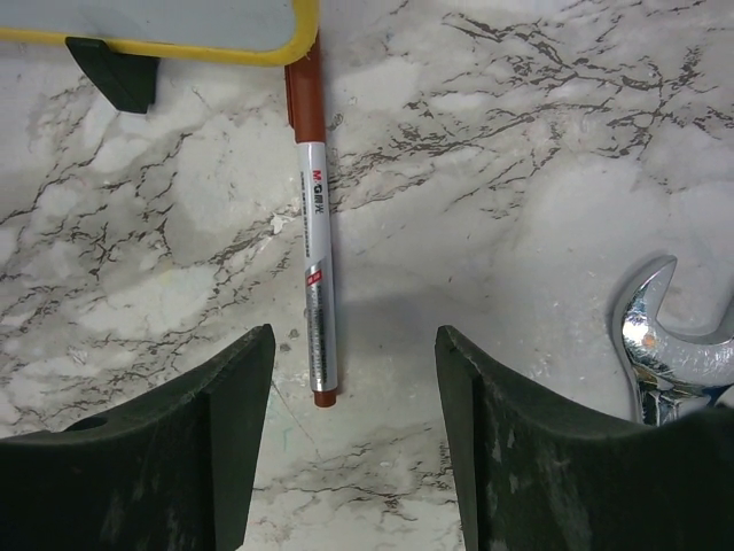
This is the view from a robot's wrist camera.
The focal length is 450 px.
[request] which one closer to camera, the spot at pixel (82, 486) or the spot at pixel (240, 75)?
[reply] That's the spot at pixel (82, 486).
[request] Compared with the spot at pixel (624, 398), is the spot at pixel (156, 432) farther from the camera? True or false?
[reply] False
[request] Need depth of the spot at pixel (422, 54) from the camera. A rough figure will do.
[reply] It's about 0.15 m away.
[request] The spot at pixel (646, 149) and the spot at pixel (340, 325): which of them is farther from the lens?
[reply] Farther: the spot at pixel (340, 325)
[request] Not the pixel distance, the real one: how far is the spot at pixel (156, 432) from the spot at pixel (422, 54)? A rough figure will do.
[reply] Roughly 0.14 m.
